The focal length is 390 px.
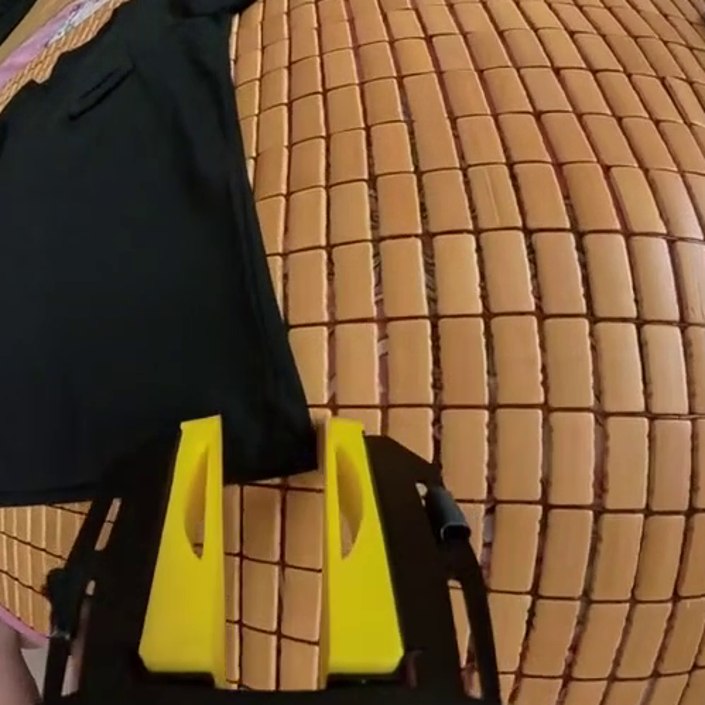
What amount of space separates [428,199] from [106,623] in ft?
0.61

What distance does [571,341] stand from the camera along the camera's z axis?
0.479 ft

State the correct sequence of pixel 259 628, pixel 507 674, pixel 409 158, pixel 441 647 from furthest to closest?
pixel 409 158 → pixel 259 628 → pixel 507 674 → pixel 441 647

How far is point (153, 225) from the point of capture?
8.51 inches

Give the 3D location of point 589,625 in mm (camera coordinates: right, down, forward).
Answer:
(101, 100, 119)

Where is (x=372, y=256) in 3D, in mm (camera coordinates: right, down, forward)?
(9, -42, 175)

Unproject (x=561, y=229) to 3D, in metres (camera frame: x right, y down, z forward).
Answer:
(0.089, -0.053, 0.156)

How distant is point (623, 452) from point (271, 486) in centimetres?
14.7

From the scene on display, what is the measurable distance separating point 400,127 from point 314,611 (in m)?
0.23

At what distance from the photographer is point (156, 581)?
0.192ft

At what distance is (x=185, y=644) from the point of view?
0.05 metres

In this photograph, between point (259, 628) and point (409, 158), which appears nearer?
point (259, 628)

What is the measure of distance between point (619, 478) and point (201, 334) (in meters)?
0.20

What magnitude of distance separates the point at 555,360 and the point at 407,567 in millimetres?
109

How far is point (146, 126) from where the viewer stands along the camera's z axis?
240mm

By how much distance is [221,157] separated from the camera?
0.21 m

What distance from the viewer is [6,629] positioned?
0.27m

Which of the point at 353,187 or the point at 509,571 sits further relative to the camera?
the point at 353,187

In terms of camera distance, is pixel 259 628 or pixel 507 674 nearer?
pixel 507 674

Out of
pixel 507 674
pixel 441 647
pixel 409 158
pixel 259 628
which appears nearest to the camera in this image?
pixel 441 647

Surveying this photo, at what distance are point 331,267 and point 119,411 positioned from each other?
0.14 m

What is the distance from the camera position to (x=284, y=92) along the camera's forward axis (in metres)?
0.22

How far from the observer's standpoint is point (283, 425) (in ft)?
0.55
